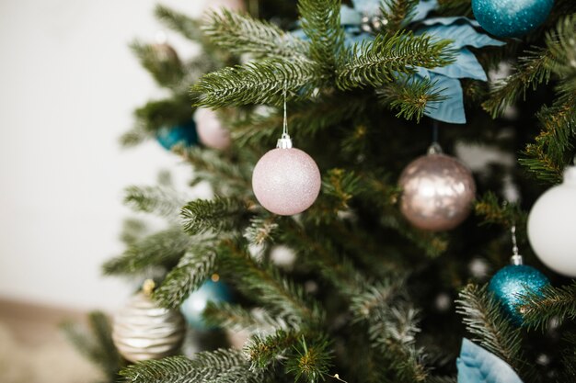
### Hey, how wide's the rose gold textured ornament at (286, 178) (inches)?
2.3

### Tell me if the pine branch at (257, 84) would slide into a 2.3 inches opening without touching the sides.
yep

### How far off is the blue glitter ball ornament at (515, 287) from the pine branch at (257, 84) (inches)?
11.3

